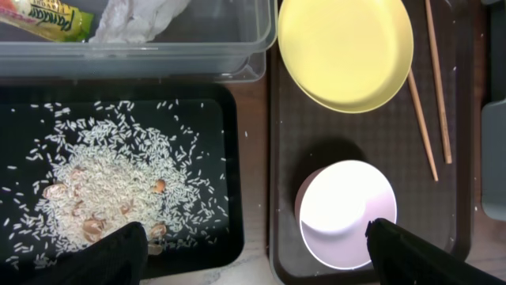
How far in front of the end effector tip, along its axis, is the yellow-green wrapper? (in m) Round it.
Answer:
0.20 metres
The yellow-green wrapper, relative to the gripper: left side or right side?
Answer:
Left
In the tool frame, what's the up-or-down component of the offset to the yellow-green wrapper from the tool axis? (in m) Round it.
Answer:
Up 0.07 metres
